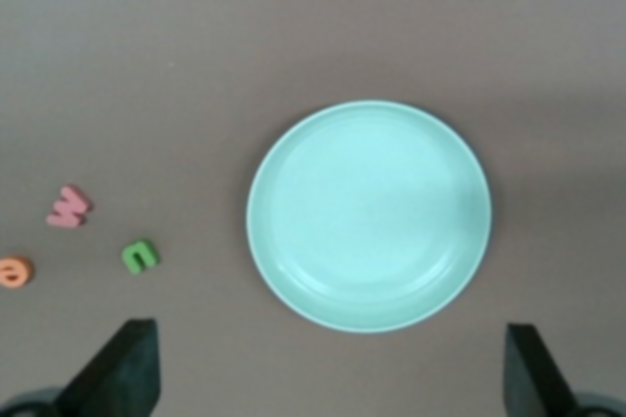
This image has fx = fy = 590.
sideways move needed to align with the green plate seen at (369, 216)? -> 0.9 cm right.
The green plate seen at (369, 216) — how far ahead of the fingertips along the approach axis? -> Approximately 33.4 cm.
